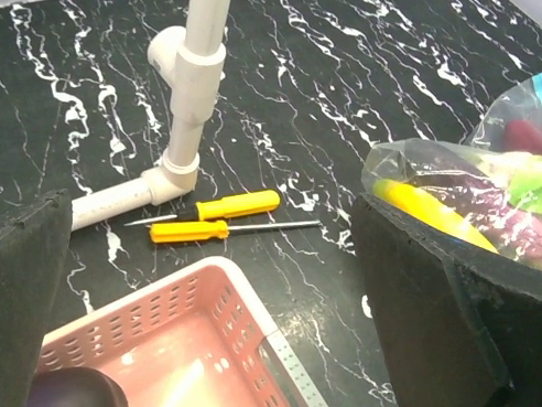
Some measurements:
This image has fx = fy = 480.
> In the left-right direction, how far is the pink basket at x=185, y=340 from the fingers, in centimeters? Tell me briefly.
Roughly 2.2 cm to the left for the pink basket.
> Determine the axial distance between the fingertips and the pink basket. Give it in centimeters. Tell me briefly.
3.9 cm or so.
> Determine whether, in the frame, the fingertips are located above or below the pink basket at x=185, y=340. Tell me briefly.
In the frame, the fingertips are above the pink basket at x=185, y=340.
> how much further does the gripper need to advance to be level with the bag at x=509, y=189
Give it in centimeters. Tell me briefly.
About 13.2 cm along the axis.
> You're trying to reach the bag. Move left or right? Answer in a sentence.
I'm going with right.
